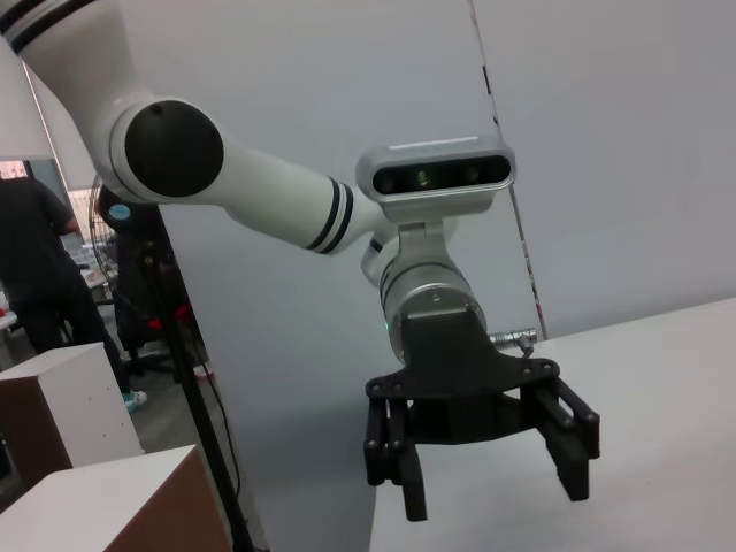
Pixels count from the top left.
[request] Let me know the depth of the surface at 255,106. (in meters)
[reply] Estimated at 0.831 m.
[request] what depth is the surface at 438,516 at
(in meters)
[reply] I'd estimate 0.552 m.
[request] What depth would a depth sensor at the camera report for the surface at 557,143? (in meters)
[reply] It's about 0.824 m away.
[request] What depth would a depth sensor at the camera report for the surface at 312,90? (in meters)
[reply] That's 0.823 m.
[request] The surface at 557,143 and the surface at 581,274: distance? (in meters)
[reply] About 0.163 m apart.
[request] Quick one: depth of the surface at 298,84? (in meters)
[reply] About 0.823 m.
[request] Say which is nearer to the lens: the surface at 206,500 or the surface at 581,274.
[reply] The nearer one is the surface at 581,274.
